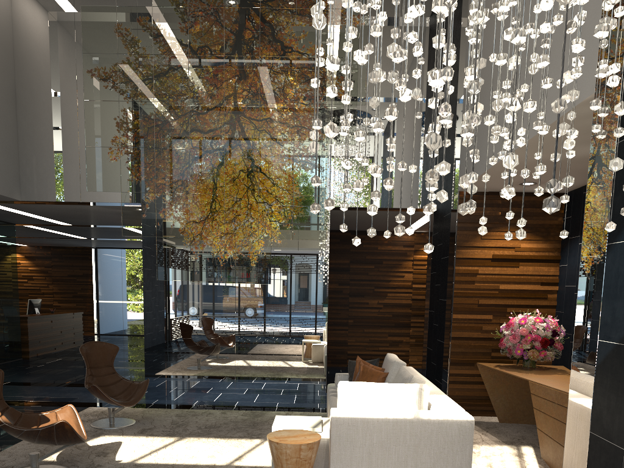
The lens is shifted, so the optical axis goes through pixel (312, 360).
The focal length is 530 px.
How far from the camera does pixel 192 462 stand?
15.5 ft

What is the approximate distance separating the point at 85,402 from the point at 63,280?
11.2 m

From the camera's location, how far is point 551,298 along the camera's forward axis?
6.54 m

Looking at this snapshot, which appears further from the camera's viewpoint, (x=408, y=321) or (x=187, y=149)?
(x=408, y=321)

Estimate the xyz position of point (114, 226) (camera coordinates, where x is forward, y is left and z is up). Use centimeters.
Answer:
(1095, 412, 278)

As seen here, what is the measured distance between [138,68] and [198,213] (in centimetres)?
194

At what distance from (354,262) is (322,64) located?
348 inches

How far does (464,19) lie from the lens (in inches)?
247

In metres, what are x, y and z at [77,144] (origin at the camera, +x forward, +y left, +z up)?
(7.71, 3.44, 3.17)

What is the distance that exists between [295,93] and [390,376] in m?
3.93

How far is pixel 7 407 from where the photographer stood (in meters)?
4.32

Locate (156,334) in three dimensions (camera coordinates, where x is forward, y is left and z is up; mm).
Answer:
(8051, 2385, 398)

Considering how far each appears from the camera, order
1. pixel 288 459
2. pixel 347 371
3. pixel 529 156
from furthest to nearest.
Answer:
pixel 347 371
pixel 529 156
pixel 288 459

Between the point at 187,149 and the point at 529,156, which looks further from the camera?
the point at 187,149

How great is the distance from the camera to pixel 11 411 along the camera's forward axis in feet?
14.2

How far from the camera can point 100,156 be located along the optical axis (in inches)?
269

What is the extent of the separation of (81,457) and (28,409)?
2402 mm

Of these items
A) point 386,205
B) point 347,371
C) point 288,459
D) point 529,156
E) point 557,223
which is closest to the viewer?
point 288,459

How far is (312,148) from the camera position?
1.86 metres

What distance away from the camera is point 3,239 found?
10.4 metres

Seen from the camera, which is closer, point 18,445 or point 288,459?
point 288,459

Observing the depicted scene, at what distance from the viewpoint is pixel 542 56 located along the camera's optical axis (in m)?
1.74

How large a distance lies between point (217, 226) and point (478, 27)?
586 centimetres
